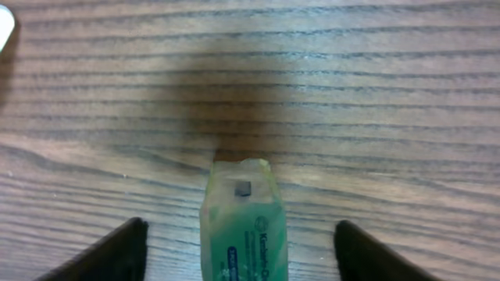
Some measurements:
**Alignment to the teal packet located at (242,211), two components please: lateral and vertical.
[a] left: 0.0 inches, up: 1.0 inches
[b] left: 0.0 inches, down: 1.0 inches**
[a] left: 0.0 inches, up: 1.0 inches

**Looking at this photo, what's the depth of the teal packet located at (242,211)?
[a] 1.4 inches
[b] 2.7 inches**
[b] 2.7 inches

